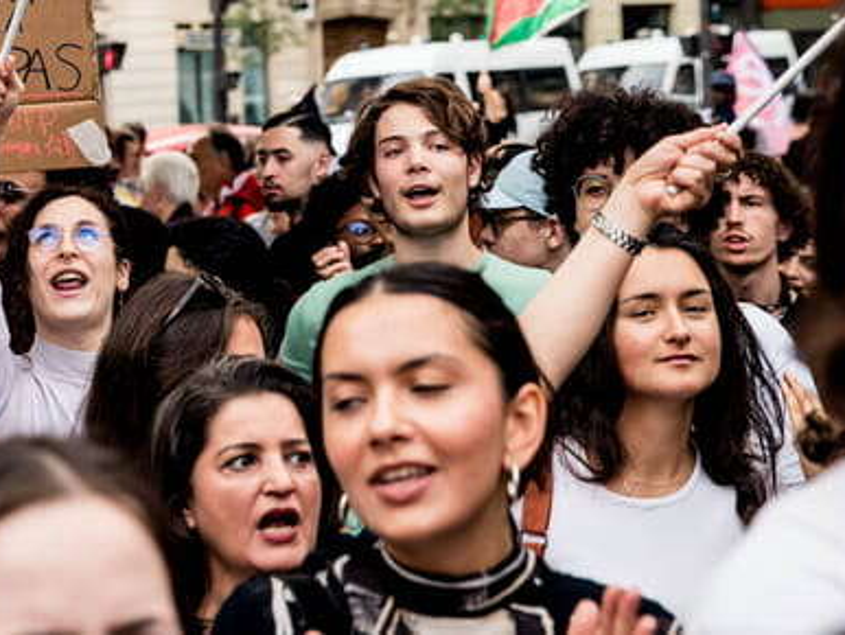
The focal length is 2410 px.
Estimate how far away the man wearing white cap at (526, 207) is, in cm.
653.1
